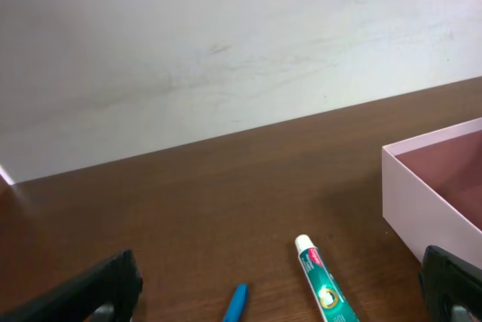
Question: Do I correct left or right to get aligned with the toothpaste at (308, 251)?
Answer: To center on the toothpaste, the arm must translate right.

Question: How far past the fingertips, in the pointing direction, is the toothpaste, in centimetres?
Answer: The fingertips would come level with the toothpaste after a forward move of 14.6 centimetres.

